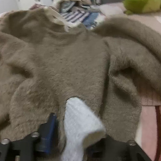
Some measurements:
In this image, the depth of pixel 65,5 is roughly 143 cm.
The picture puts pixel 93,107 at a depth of 11 cm.
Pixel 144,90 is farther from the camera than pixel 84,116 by 6 cm.
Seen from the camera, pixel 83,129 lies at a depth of 7 cm.
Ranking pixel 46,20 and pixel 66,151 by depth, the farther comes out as pixel 46,20.
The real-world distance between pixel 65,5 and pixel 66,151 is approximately 197 cm.
